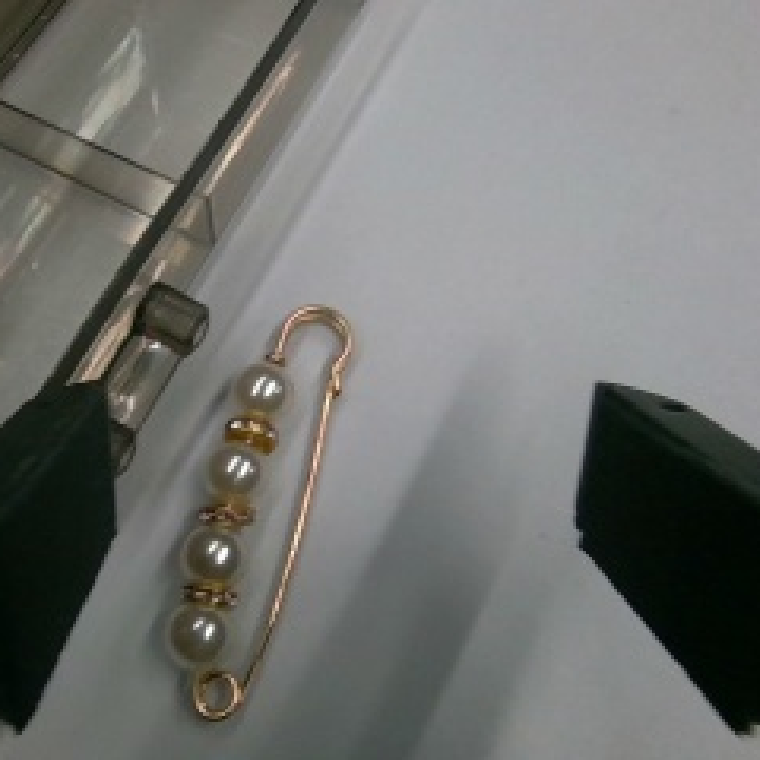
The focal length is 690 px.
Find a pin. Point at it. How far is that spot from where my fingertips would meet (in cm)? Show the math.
Where the fingertips would meet: pixel (347, 426), depth ≈ 11.4 cm
Pin: pixel (261, 387), depth ≈ 12.9 cm
Ahead = object depth - fingertip depth = 12.9 - 11.4 = 1.5 cm
Right of the fingertips ≈ -1.5 cm
Down from the fingertips ≈ -0.6 cm
Total distance = √(ahead² + right² + down²) = √(1.5² + (-1.5)² + (-0.6)²) = 2.2 cm
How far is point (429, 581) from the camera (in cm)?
12.5
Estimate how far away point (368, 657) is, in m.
0.121
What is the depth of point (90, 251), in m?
0.145
